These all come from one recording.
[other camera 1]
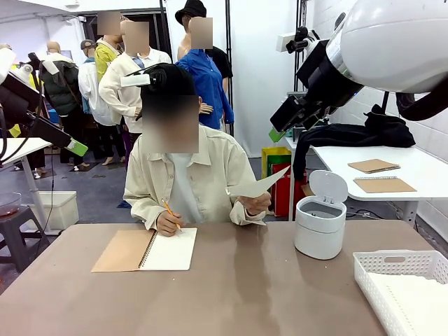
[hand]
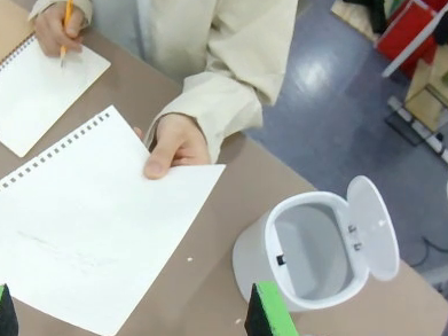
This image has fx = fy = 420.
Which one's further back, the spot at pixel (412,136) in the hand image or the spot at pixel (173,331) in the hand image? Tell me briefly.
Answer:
The spot at pixel (412,136) in the hand image is more distant.
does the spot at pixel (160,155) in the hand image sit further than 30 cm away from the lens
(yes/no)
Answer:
Yes
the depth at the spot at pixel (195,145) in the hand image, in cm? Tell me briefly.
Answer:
Somewhere near 40.9 cm.
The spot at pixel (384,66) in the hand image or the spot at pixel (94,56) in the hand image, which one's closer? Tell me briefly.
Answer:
It's the spot at pixel (94,56) in the hand image.
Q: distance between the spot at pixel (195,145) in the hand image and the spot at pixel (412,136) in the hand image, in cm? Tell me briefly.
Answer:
roughly 184.8 cm
